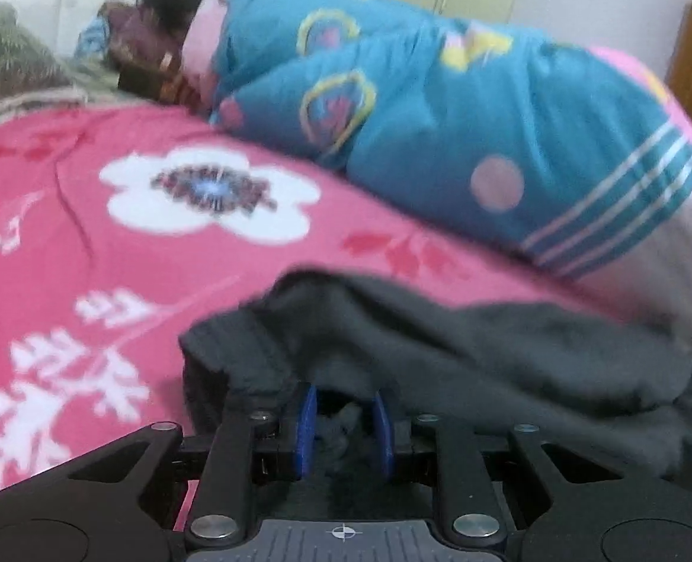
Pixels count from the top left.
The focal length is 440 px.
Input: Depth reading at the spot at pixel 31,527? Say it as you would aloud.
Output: five centimetres
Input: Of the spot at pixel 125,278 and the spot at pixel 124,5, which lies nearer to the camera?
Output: the spot at pixel 125,278
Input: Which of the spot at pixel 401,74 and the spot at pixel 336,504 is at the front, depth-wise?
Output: the spot at pixel 336,504
